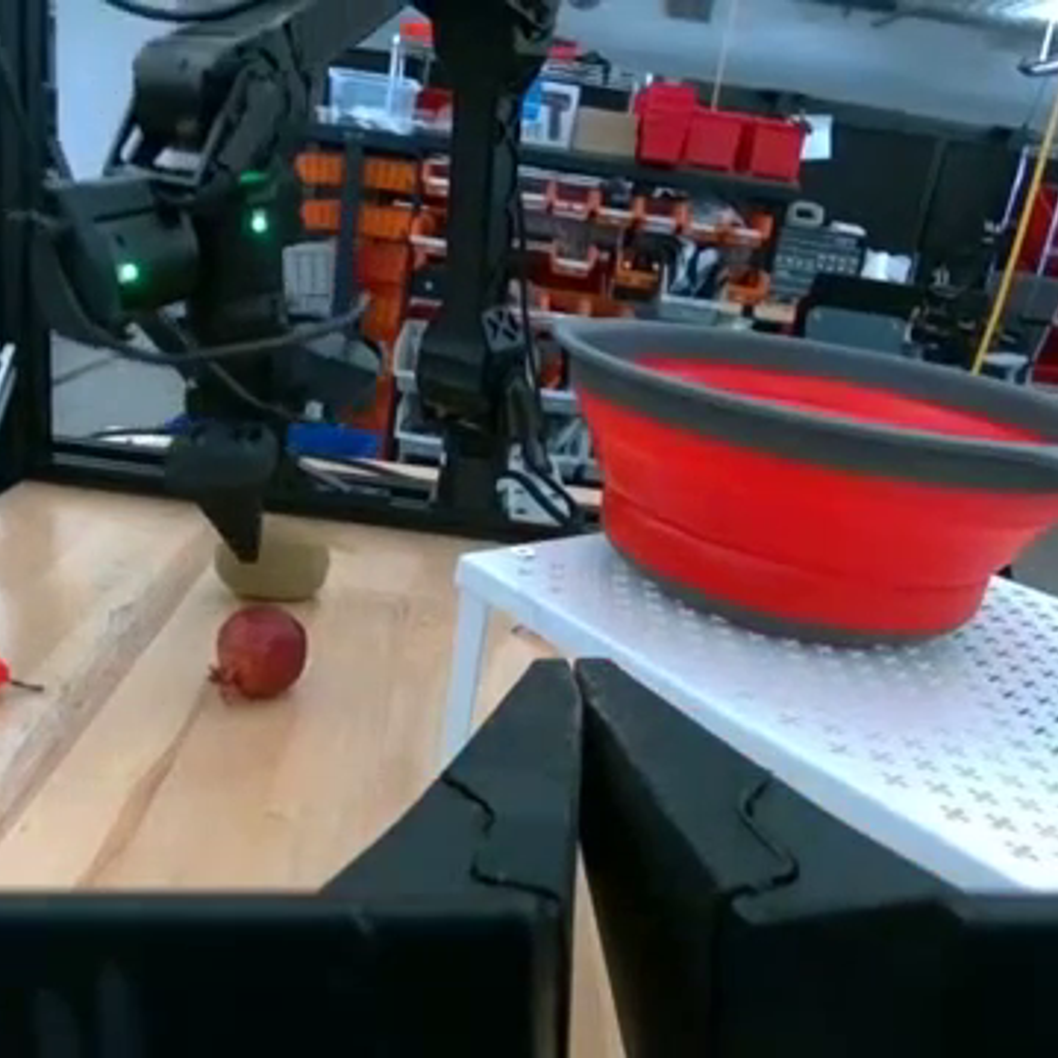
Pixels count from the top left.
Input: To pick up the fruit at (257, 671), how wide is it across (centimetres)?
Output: approximately 4.5 cm
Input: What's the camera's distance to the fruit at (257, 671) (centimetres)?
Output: approximately 48.4 cm
